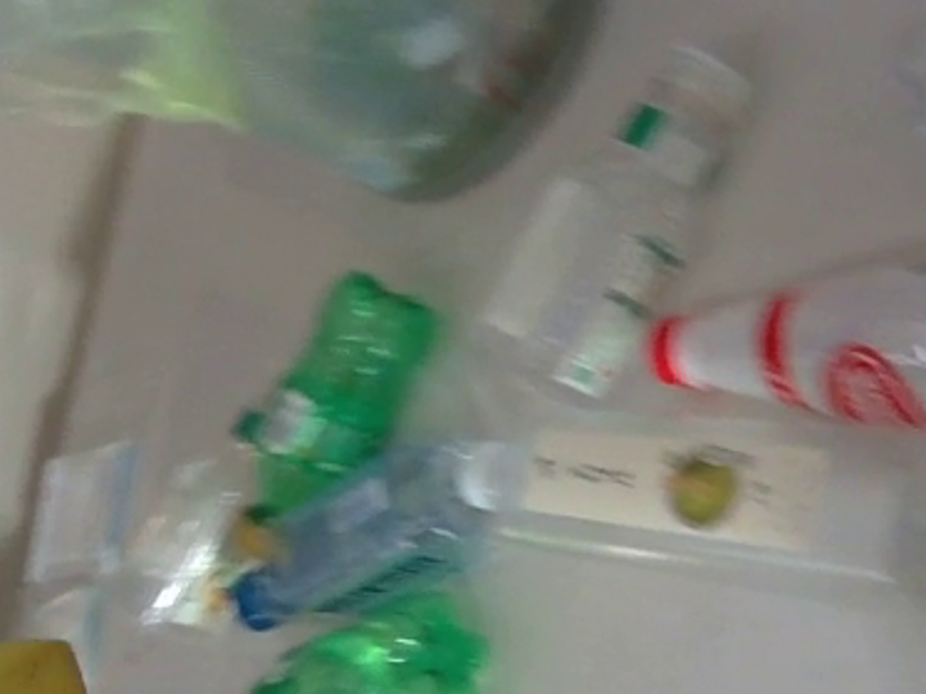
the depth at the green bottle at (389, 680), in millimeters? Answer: About 411mm
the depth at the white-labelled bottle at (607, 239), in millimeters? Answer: About 414mm
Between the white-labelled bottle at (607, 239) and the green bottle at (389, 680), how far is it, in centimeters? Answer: About 20.9cm
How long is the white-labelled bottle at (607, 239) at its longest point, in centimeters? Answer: About 15.8cm
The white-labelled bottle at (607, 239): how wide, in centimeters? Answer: About 6.9cm
